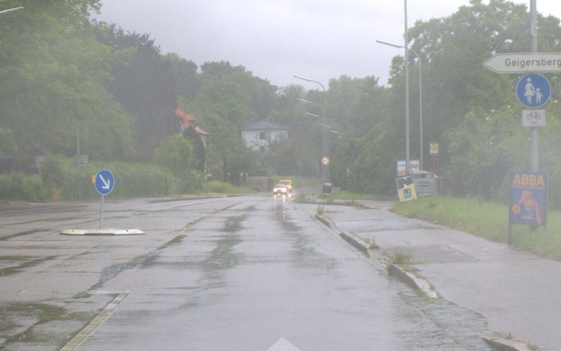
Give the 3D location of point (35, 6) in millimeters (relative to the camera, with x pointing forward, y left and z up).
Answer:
(77144, 11611, 7975)

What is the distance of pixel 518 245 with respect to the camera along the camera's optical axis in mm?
28158

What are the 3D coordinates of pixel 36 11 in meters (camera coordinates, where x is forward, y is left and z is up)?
(77.77, 11.68, 7.80)

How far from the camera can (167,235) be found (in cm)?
3786

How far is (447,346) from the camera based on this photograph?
13.8 metres

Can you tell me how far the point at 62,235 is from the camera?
3738 cm

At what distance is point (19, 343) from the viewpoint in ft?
45.2

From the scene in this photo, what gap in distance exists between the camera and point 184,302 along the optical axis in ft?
60.5

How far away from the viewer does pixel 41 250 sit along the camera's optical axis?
98.4 feet

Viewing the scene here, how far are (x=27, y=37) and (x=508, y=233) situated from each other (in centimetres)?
5244

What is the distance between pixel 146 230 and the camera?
3810 cm

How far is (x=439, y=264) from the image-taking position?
78.1 feet

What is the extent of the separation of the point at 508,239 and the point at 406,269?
589 centimetres

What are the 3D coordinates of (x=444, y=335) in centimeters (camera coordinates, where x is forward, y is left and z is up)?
(1495, -151, -146)
